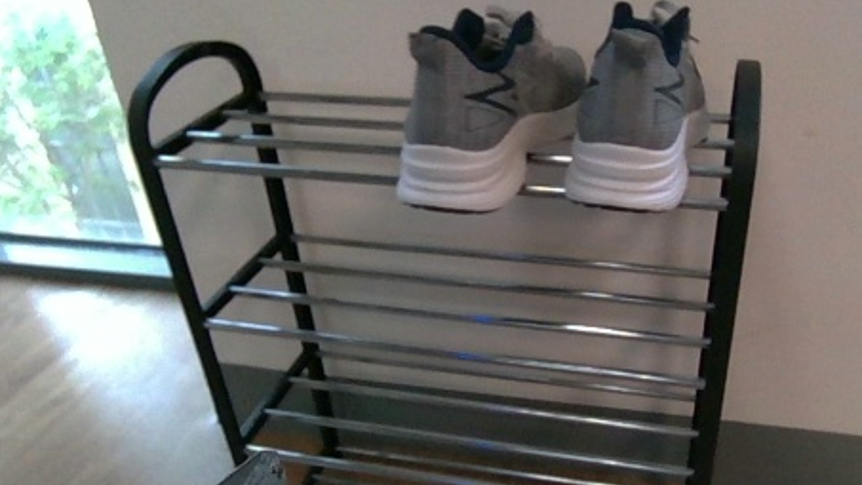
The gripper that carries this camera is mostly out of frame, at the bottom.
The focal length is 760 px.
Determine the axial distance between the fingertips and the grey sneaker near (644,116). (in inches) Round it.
15 inches
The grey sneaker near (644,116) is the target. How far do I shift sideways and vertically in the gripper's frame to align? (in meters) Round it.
right: 0.05 meters, down: 0.06 meters
